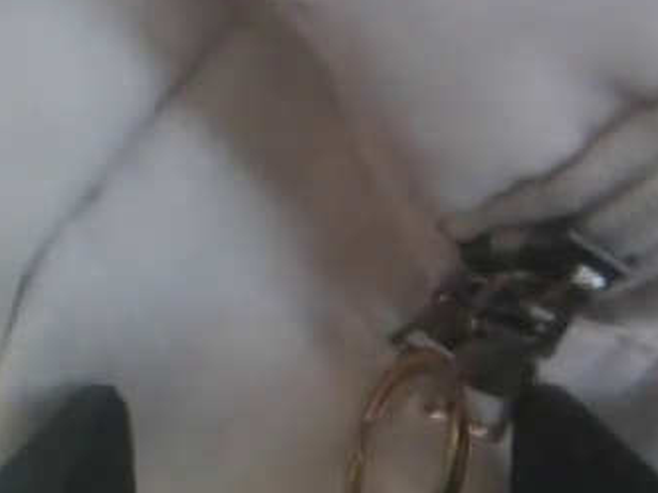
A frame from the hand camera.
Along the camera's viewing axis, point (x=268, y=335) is 12.0 cm out.
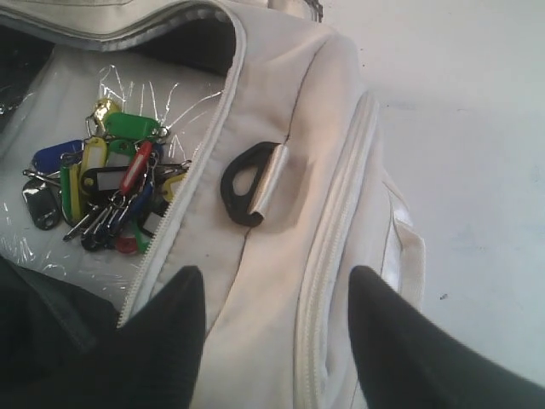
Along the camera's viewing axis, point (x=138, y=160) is 34.4 cm out.
